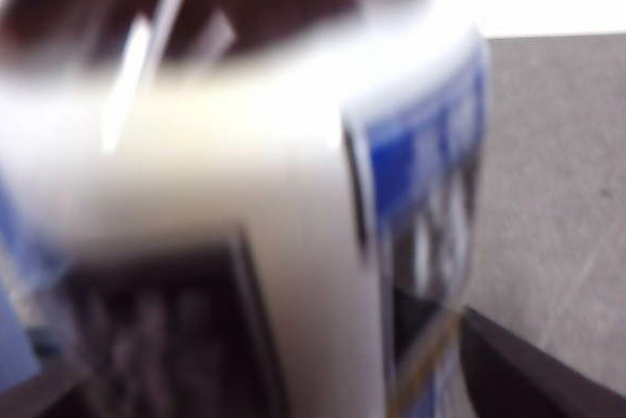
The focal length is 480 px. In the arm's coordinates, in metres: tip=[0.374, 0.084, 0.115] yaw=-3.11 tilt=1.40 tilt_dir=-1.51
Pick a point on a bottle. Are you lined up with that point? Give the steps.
Bottle: at (233, 220)
Going straight down, the gripper lands at: (309, 323)
Error right in the picture ≈ 0.002 m
Error up in the picture ≈ -0.054 m (measured in the arm's xy plane; from this camera angle, the point appears above the landing spot)
Picture right, in the arm's axes = (cos(yaw), sin(yaw)) = (cos(-3.11), sin(-3.11)) = (-1.000, -0.032)
Picture up, in the arm's axes = (-sin(yaw), cos(yaw)) = (0.032, -1.000)
Move = error right × picture right + error up × picture up = 0.002 × (-1.000, -0.032) + (-0.054) × (0.032, -1.000) = (-0.004, 0.054) m
New position = tip + move = (0.374, 0.084) + (-0.004, 0.054) = (0.370, 0.138) m
Distance to move = √((-0.004)² + 0.054²) = 0.054 m
Lined up (within 0.02 m)? 0.054 ≥ 0.02, so no
